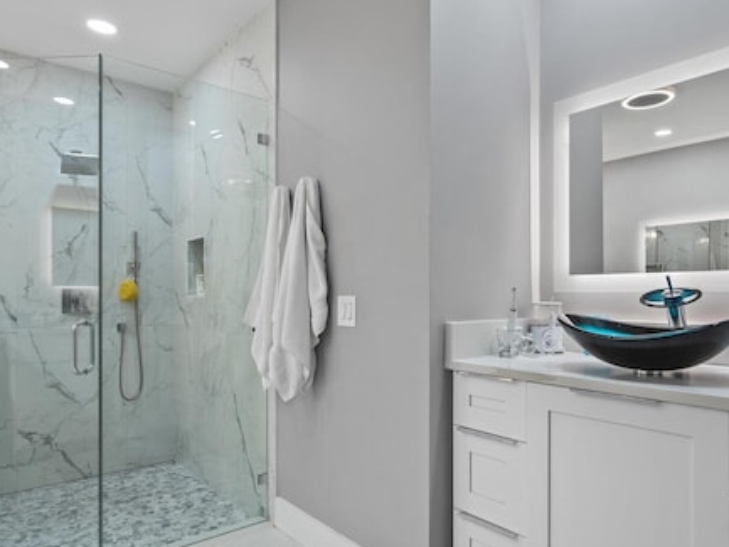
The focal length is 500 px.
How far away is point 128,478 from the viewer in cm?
256

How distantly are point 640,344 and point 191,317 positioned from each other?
7.47ft

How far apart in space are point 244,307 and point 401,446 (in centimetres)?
126

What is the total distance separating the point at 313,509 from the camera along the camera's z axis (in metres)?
2.25

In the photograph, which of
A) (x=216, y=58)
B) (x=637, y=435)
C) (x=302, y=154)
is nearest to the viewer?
(x=637, y=435)

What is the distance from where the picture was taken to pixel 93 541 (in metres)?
2.36

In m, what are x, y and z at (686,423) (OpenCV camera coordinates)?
(0.76, 0.36, 1.11)

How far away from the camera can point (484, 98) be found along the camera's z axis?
1.91 metres

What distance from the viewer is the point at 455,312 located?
177 cm

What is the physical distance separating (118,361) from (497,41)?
225cm

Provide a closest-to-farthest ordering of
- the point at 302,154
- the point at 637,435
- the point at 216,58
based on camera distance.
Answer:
the point at 637,435 < the point at 302,154 < the point at 216,58

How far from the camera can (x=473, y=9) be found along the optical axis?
1.88 m

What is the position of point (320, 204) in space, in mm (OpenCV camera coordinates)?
(-184, -301, 2262)

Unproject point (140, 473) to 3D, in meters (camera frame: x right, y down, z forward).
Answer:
(-1.13, 1.03, 2.64)

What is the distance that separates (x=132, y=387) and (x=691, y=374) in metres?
2.45

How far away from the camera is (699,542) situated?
1067 mm

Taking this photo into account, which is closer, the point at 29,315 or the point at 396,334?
the point at 396,334

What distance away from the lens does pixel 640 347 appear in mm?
1245

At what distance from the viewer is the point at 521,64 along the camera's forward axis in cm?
209

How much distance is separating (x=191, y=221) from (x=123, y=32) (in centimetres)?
125

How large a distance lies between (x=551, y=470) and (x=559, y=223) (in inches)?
42.5

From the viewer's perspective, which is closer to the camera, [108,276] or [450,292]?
[450,292]

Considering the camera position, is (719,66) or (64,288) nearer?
(719,66)
